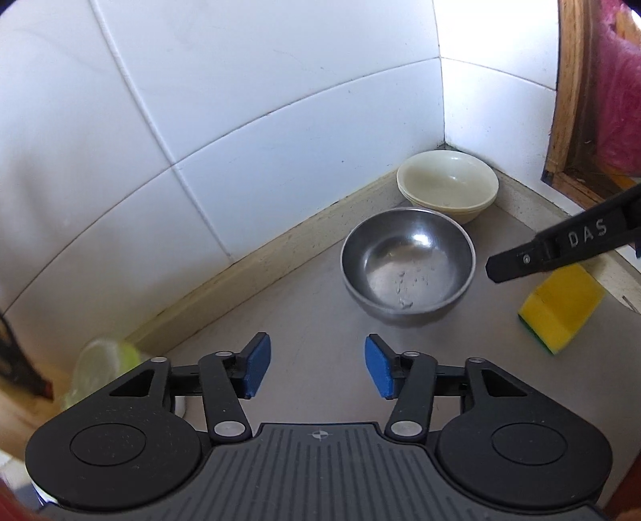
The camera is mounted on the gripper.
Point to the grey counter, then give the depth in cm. (304, 304), 28.0 cm
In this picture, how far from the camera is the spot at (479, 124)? 28.0 cm.
